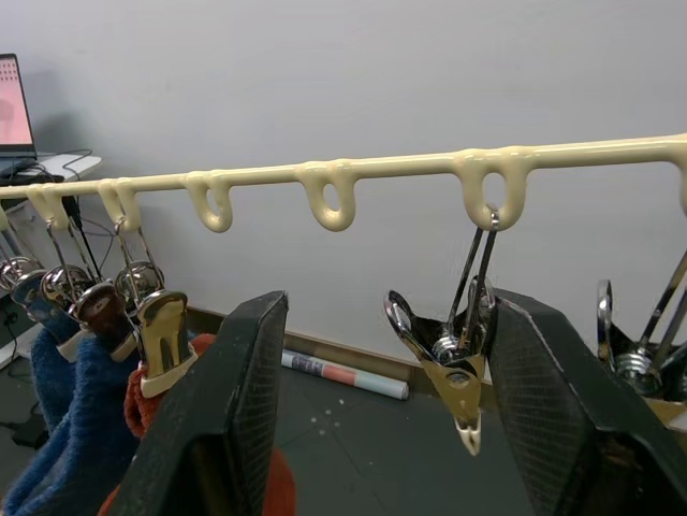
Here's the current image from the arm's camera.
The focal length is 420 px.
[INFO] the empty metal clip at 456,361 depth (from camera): 0.11 m
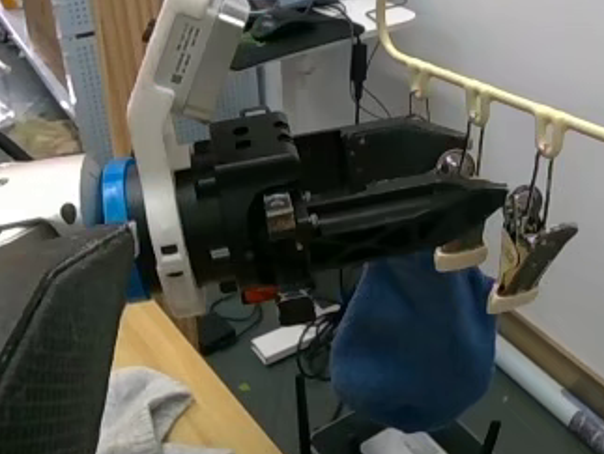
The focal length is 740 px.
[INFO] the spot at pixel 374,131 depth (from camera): 0.27 m
